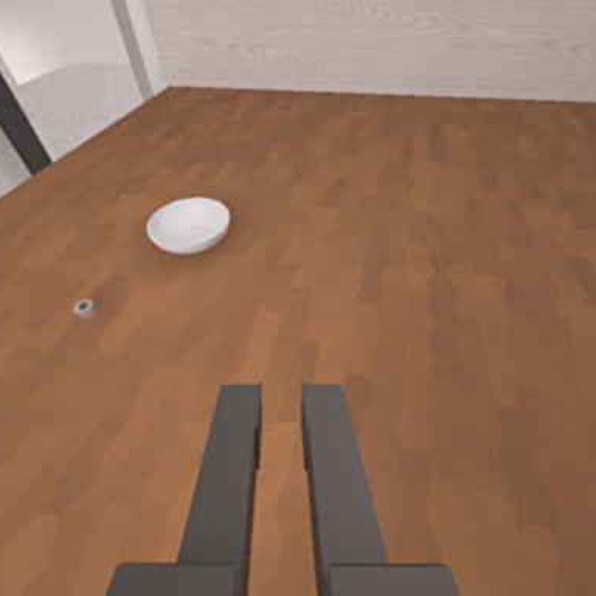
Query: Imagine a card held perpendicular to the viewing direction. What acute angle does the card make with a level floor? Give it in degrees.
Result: approx. 42°
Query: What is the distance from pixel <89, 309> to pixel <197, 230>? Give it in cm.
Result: approx. 15.1 centimetres
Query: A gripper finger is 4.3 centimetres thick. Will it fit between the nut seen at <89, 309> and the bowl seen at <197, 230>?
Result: yes
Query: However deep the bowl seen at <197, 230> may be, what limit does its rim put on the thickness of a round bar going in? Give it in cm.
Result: approx. 9.0 centimetres
